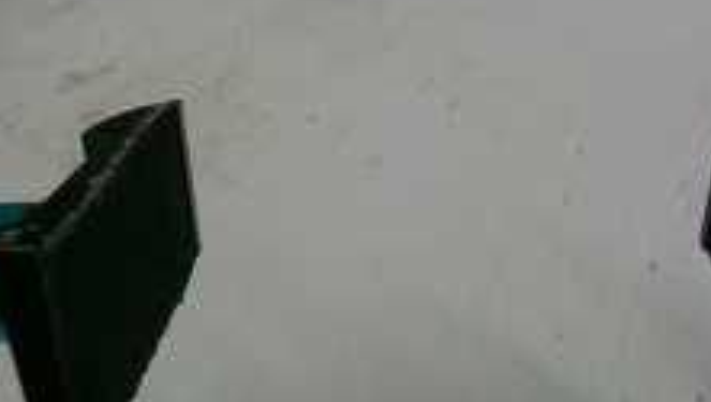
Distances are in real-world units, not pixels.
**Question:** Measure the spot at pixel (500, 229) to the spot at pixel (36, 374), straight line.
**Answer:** About 12.0 cm.

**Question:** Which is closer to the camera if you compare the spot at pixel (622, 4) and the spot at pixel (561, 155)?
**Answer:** The spot at pixel (561, 155).

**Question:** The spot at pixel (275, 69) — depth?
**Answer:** About 24.8 cm.

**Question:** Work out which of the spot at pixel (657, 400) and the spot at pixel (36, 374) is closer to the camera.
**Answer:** The spot at pixel (36, 374).

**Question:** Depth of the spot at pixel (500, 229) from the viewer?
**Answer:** About 17.1 cm.

